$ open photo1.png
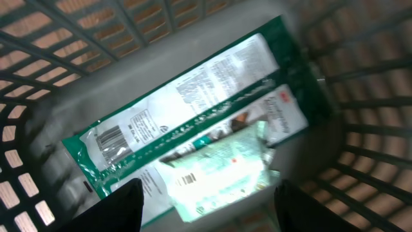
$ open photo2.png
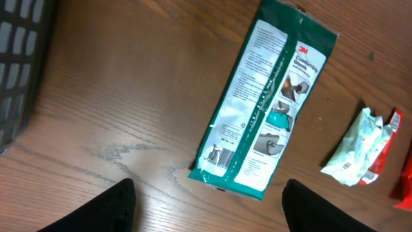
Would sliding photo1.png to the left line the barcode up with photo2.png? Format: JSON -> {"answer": "no"}
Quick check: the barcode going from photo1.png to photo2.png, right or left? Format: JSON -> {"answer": "right"}
